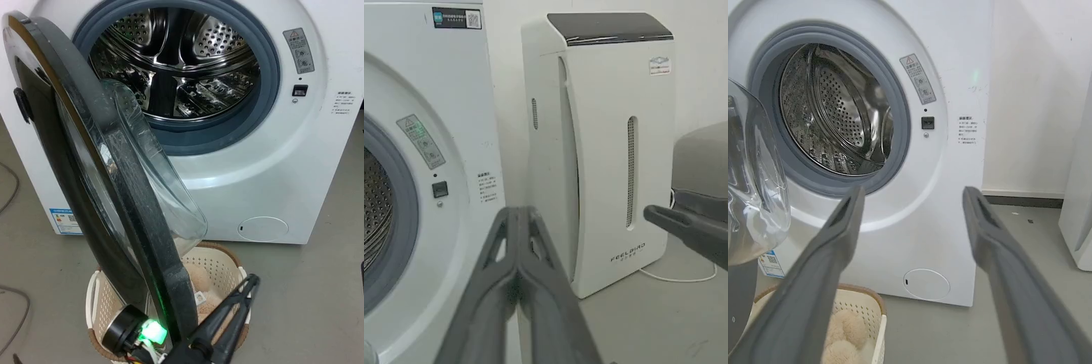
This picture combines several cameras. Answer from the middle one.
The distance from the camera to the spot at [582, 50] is 76.8 centimeters.
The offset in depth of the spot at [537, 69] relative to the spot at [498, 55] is -18.1 centimeters.
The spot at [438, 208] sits 49.4 centimeters from the camera.
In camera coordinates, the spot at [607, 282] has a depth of 101.5 centimeters.
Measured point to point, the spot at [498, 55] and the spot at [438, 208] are 68.2 centimeters apart.
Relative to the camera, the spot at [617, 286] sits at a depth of 103.1 centimeters.
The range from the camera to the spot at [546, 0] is 109.1 centimeters.
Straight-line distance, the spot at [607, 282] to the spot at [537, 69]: 63.5 centimeters.
